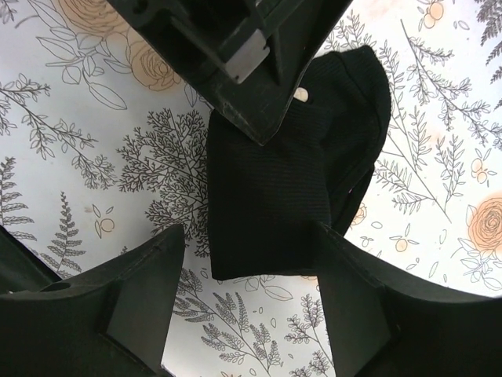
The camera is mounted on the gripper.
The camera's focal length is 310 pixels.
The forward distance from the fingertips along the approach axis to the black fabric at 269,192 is 13 mm.
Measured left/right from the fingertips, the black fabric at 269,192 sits 10 mm to the right.
